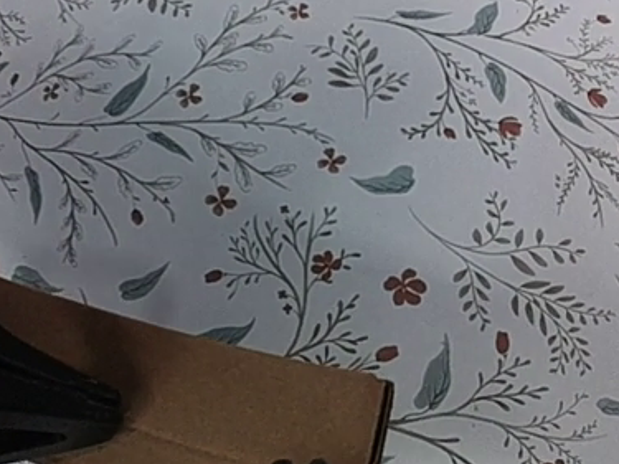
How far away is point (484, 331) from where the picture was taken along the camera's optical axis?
23.0cm

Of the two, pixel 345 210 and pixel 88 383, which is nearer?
pixel 88 383

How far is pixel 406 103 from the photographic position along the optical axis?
267 millimetres

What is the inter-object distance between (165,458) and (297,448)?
0.04m

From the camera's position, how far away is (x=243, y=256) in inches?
9.87

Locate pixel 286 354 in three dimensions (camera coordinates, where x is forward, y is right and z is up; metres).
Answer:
(0.235, -0.010, -0.052)

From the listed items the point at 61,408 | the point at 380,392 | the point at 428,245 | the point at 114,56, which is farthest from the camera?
the point at 114,56

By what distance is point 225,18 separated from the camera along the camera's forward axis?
11.61 inches

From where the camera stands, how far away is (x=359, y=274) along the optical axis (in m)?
0.24

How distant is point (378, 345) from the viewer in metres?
0.23

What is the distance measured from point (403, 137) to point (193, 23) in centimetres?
13.6

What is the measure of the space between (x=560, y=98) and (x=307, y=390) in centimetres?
20.4

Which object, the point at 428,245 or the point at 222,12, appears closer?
the point at 428,245

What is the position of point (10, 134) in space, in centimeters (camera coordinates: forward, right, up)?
(28.7, -17.0, 5.4)

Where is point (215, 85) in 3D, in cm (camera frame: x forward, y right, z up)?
(28.2, -4.9, 7.6)

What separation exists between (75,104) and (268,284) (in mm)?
151

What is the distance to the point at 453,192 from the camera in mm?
250

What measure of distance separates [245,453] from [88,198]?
0.586 feet

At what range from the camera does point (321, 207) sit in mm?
255

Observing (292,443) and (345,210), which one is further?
(345,210)

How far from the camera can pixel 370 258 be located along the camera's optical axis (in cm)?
24.5

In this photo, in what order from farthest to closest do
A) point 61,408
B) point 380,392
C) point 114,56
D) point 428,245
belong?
point 114,56 → point 428,245 → point 380,392 → point 61,408

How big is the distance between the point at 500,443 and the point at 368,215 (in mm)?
115
